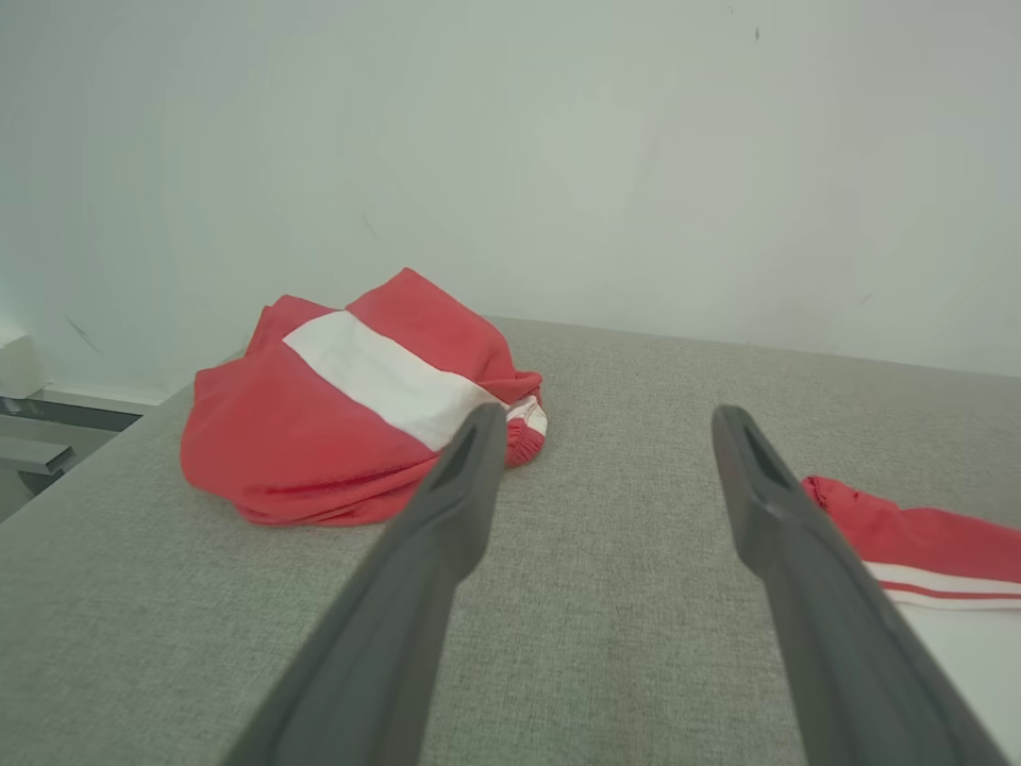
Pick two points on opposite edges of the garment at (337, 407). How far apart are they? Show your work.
True size ≈ 17.6 cm
Endpoints: (182, 442), (514, 368)
Size in the image = √((514 − 182)² + (442 − 368)²) = 340 px
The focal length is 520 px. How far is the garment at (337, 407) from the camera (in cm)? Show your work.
Distance = focal length × true size / size in the image = 520 × 17.6 / 340 = 26.9 cm
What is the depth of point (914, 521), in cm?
24.6
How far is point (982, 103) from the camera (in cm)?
49.4
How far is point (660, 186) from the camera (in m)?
0.559
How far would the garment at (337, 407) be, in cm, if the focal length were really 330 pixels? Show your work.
Distance = focal length × true size / size in the image = 330 × 17.6 / 340 = 17.1 cm
